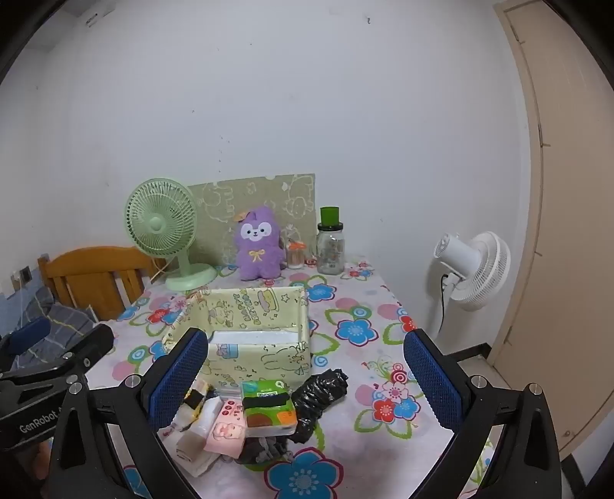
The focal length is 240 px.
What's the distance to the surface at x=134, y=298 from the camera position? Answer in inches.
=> 30.3 in
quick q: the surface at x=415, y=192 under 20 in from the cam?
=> nope
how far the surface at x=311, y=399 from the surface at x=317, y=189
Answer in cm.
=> 61.2 cm
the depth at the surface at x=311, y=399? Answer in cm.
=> 24.8 cm
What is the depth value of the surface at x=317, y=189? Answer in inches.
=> 28.2 in
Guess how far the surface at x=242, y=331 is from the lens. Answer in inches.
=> 16.2 in
